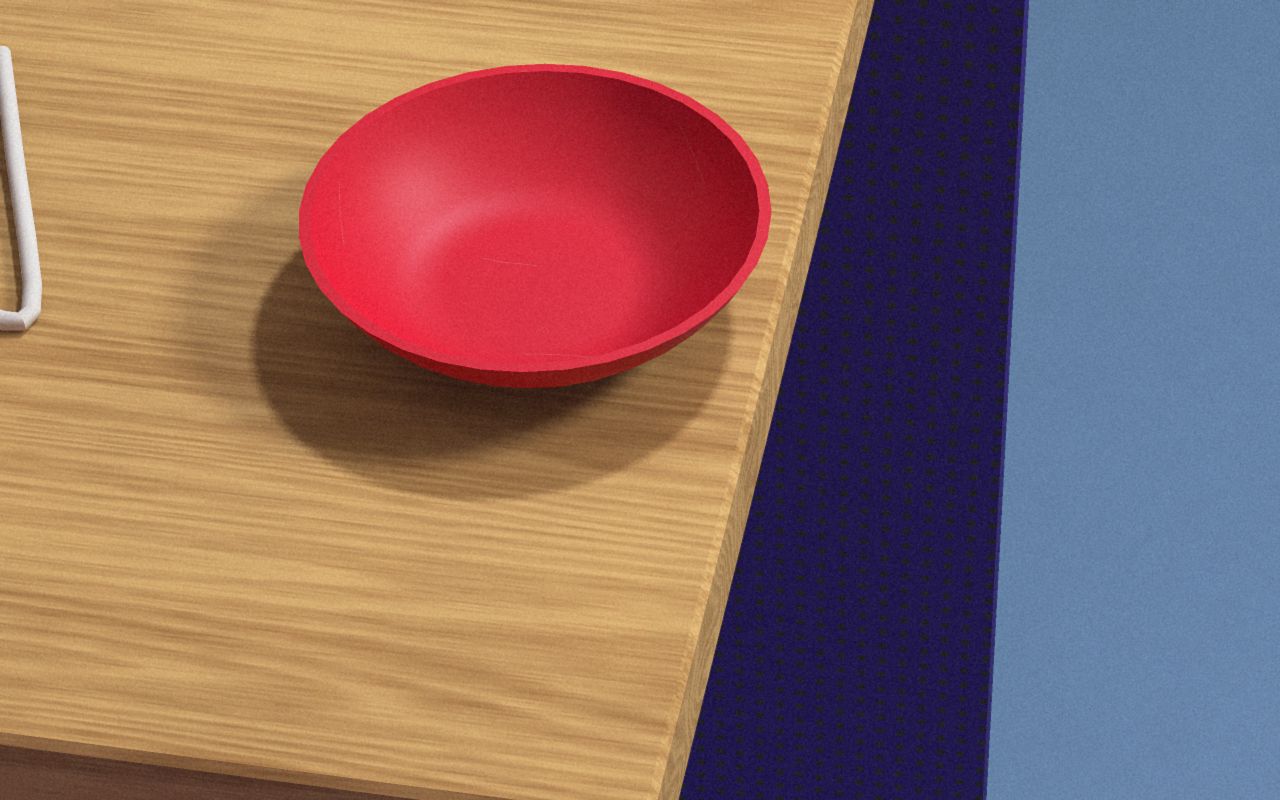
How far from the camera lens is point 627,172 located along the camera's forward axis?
41.20 inches

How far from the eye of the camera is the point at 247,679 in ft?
3.06

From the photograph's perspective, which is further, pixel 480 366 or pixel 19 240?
pixel 19 240

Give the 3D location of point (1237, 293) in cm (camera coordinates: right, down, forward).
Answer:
(33.3, -5.9, 226.7)

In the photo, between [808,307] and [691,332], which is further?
[808,307]

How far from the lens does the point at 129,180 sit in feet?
3.50

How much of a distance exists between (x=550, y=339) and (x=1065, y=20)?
148.2 centimetres

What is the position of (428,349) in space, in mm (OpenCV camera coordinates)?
(-51, -12, 973)

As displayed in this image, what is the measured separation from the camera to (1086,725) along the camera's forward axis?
2.03 metres

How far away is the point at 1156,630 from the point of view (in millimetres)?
2081

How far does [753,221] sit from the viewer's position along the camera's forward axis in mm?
1008

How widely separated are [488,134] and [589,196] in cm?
3.1

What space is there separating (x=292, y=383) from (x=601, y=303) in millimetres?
80

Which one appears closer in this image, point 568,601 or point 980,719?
point 568,601

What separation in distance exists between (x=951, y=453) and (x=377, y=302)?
2.614ft

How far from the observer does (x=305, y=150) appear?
3.520 feet

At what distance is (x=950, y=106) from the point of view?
1650 mm
